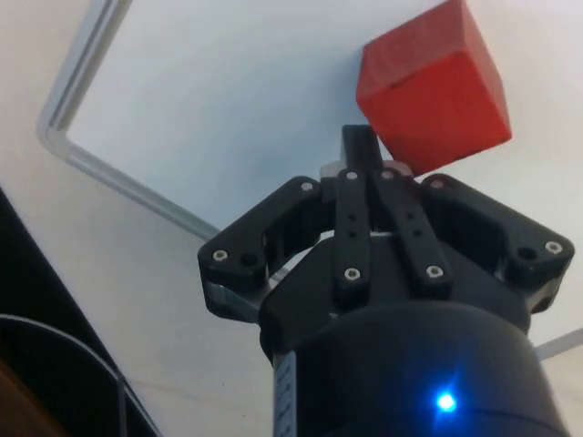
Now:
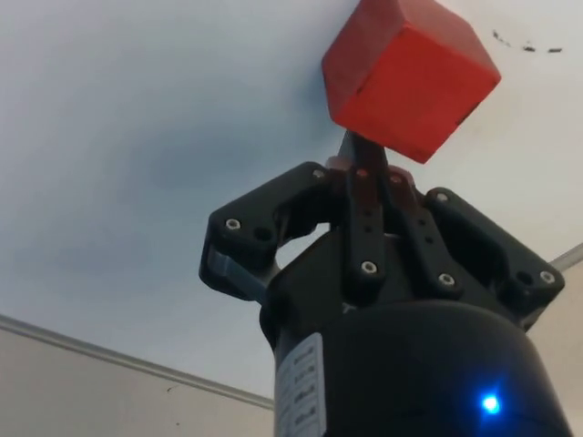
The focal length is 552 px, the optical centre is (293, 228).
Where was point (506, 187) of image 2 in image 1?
out of view
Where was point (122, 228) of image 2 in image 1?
[305, 93]
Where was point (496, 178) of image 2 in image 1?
out of view
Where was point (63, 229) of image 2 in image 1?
[242, 90]
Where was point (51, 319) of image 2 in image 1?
[212, 206]
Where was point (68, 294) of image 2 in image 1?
[234, 177]
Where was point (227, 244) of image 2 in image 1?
moved
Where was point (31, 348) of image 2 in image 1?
[186, 239]
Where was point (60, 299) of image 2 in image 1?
[225, 181]
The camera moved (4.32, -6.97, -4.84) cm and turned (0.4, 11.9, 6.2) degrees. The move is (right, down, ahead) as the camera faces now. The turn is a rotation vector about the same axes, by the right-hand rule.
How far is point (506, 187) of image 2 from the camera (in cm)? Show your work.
Same point in image 1: out of view, so can't triangulate
Depth ≈ 35.1 cm
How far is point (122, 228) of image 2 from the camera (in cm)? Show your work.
Same point in image 1: (305, 93)
Lens distortion: small
Corrected for the turn = (305, 93) rotated by (-0.4, -11.9, -6.2) degrees = (175, 100)
Parallax in y = 100 − 228 = -128 px
Pixels from centre = 100 − 228 = -128 px
Depth = (focal length × move down − pixels from centre × move ahead) ÷ parallax = (552 × (-6.97) − (-128) × (-4.84)) ÷ (-128) = (-3847.44 − 619.52) ÷ (-128) = -4466.96 ÷ (-128) = 34.9 cm
